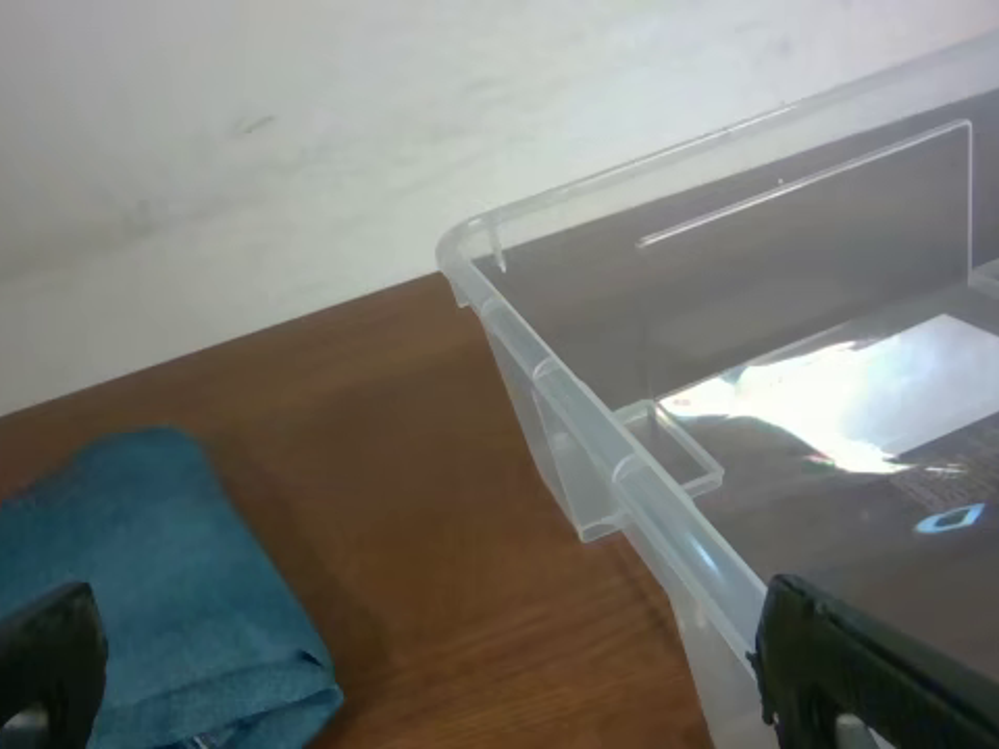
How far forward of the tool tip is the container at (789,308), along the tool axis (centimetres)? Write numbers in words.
Twenty-eight centimetres
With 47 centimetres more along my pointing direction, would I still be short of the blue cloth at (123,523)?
Nope
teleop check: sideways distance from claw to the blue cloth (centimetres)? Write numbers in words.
Left fifteen centimetres
